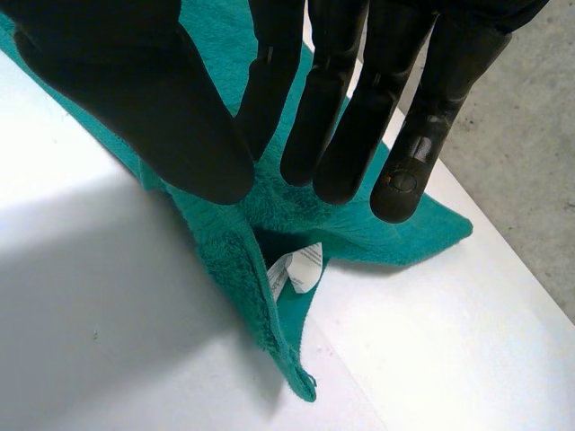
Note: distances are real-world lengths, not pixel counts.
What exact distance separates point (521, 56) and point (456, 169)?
19.8 cm

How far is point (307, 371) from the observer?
0.586ft

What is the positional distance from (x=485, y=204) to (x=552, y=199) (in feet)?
0.312

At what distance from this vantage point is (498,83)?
0.573m

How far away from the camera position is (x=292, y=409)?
16.2cm

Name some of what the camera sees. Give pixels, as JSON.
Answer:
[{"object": "white label", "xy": [300, 267]}]

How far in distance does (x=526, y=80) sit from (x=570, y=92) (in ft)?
0.199

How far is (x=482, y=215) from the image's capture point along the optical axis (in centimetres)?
61.2

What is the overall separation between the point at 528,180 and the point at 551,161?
0.135 ft

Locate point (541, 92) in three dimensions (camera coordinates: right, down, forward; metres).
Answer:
(0.400, -0.188, 0.545)

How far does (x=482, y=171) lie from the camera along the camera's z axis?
2.016 ft

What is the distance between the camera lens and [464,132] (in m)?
0.617

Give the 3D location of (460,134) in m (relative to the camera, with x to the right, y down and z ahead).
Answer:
(0.310, -0.138, 0.620)

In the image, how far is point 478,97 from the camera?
593 millimetres

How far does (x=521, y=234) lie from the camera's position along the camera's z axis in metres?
0.602
